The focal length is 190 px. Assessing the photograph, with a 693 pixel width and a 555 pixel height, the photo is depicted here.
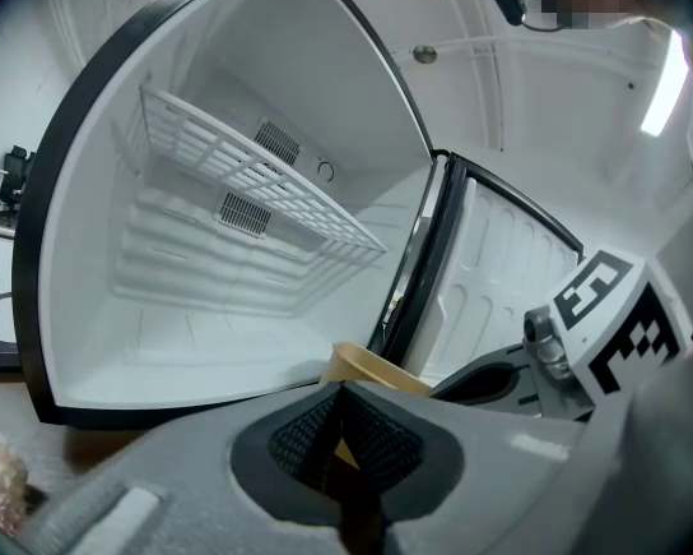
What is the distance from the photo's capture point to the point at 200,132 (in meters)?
0.112

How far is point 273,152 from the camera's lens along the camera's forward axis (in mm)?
308

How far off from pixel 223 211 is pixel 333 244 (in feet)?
0.728

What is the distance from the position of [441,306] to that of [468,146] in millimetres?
3264

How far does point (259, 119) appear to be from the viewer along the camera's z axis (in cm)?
26.6

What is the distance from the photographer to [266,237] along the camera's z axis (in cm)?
35.2

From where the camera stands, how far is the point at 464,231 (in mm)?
295

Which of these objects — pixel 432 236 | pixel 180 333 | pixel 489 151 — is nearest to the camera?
pixel 180 333

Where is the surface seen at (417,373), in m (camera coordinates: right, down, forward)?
(0.105, 0.140, 0.255)

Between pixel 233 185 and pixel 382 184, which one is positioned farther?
pixel 382 184

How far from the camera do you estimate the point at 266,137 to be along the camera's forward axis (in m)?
0.288

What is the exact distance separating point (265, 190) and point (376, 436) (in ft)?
0.893

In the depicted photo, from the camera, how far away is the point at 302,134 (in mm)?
333

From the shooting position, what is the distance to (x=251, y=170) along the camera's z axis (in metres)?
0.176

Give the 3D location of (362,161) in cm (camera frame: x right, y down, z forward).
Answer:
(3.5, -25.3, 38.6)

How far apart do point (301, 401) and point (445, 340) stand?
302 millimetres

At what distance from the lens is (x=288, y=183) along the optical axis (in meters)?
0.183

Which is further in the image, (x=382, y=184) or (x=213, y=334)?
(x=382, y=184)

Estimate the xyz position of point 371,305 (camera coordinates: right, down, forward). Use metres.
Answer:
(0.044, 0.050, 0.336)

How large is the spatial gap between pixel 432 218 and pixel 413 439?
1.061 ft

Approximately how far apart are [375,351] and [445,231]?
239 mm

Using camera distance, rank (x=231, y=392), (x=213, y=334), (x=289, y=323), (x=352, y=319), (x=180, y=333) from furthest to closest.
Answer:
(x=289, y=323)
(x=352, y=319)
(x=213, y=334)
(x=180, y=333)
(x=231, y=392)

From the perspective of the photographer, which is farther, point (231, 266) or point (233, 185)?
point (231, 266)
